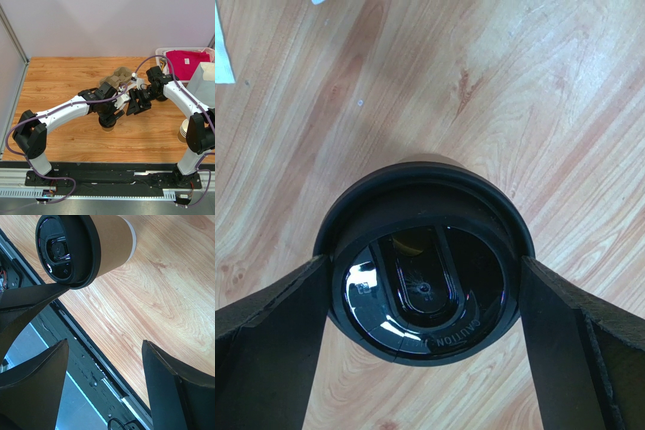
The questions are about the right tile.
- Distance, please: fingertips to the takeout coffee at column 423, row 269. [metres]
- 0.011 metres
